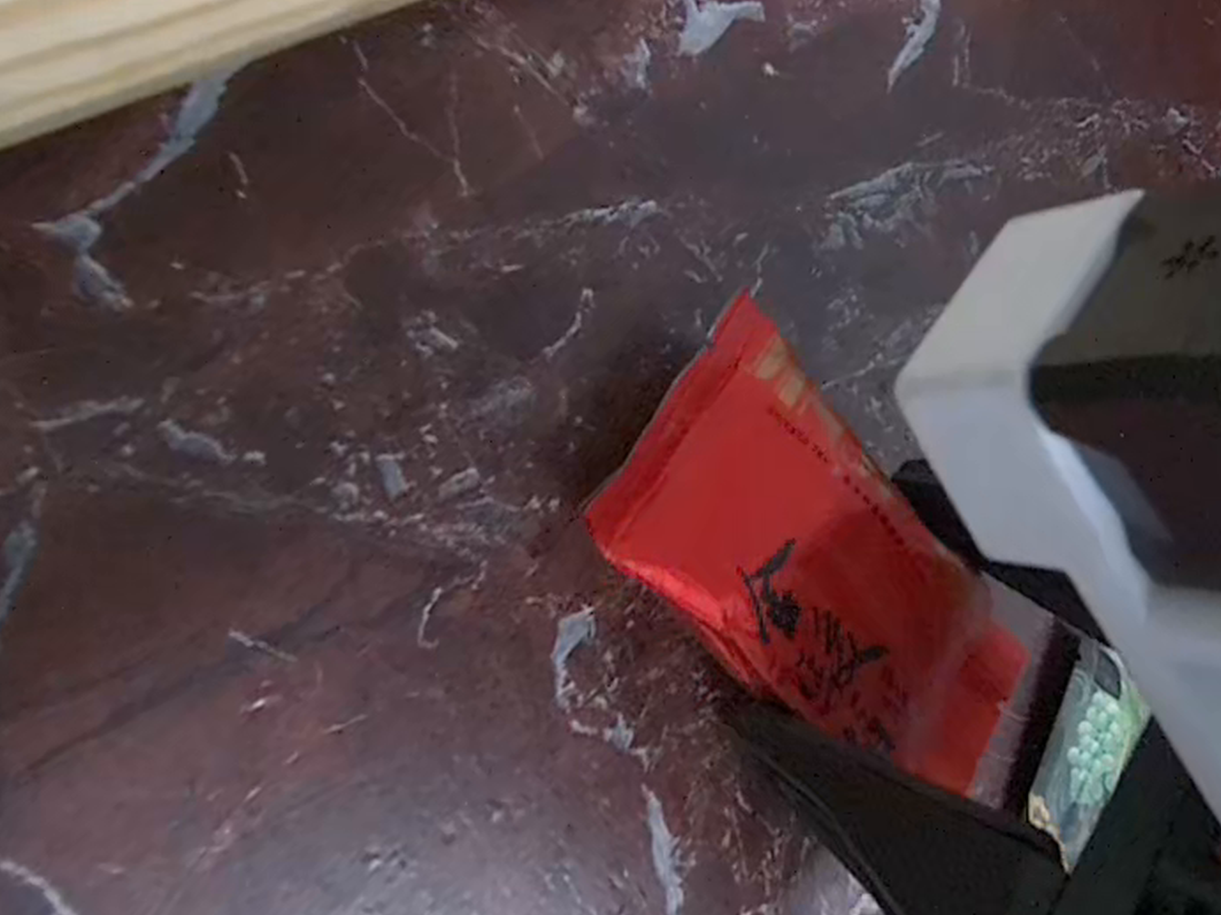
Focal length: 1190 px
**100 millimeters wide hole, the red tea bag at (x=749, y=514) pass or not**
Yes.

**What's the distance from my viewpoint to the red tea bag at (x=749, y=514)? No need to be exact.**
21 centimeters.

